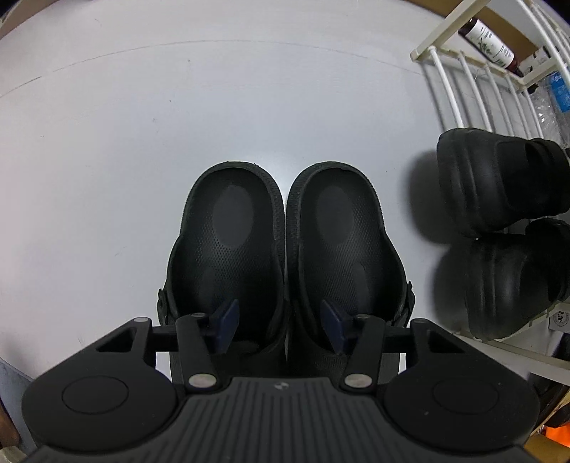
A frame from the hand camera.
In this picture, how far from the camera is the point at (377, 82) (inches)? The point at (377, 82) sits about 11.7 in away.
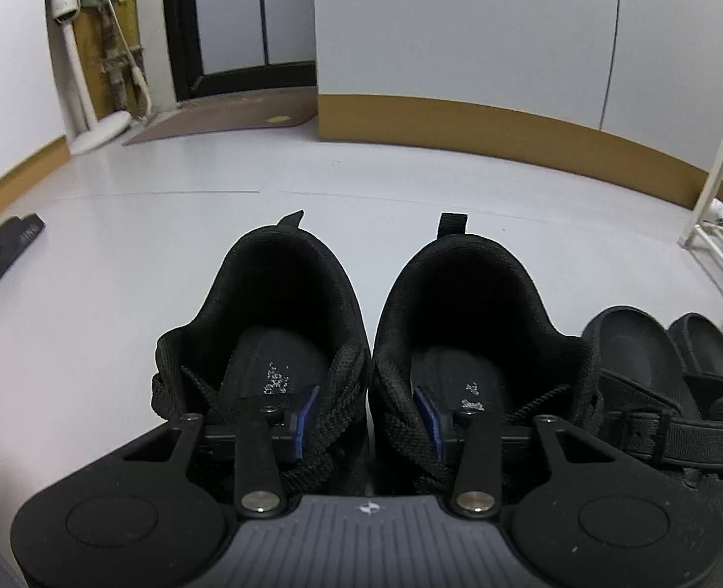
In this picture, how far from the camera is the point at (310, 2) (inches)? The point at (310, 2) sits about 32.9 in away.
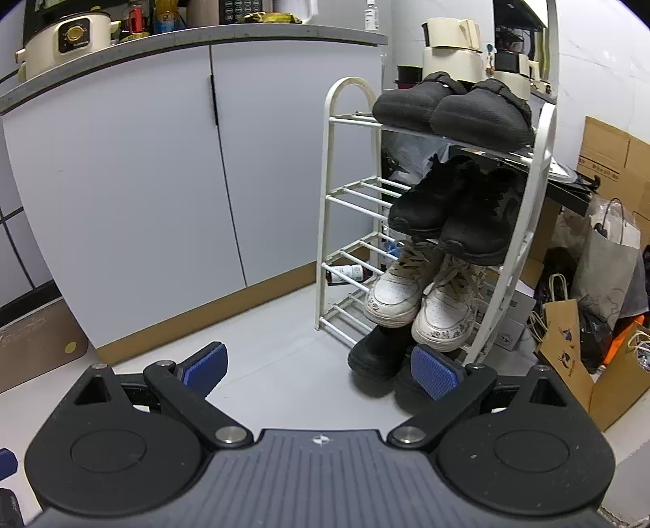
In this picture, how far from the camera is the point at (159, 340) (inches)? The point at (159, 340) sits about 29.7 in away.
